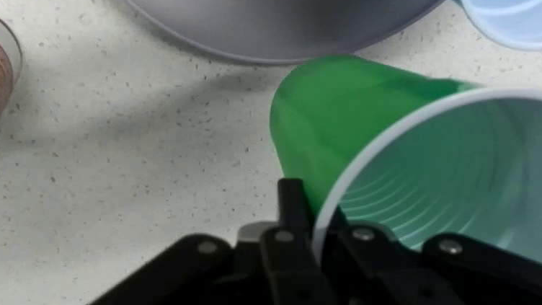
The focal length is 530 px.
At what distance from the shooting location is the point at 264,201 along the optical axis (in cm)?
38.8

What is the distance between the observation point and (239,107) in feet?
1.13

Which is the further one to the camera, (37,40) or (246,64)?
(246,64)

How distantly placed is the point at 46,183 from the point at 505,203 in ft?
0.90

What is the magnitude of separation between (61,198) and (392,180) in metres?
0.23

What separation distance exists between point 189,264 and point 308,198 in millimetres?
53

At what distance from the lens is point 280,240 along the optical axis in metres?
0.12

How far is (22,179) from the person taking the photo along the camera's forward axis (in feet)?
1.09

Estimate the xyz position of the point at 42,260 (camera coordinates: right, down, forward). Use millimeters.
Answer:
(-168, 80, 370)

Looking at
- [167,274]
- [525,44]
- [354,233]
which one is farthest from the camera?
[525,44]

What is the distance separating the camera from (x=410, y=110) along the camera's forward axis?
13.8 centimetres

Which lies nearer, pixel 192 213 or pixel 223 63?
pixel 223 63

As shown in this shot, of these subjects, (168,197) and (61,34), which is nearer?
(61,34)

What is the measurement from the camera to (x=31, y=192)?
34.0cm

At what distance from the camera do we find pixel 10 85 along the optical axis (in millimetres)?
259

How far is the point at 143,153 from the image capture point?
1.132ft

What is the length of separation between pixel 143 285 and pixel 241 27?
0.23 metres

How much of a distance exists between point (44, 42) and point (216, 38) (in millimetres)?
101

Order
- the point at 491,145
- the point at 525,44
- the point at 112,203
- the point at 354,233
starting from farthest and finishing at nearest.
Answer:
the point at 112,203
the point at 525,44
the point at 491,145
the point at 354,233

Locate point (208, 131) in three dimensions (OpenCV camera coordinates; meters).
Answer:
(-0.042, -0.014, 0.348)

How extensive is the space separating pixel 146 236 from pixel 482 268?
298mm

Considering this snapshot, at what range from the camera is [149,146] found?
34.4 centimetres

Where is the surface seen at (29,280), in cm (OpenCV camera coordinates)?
(-18.1, 9.7, 37.6)
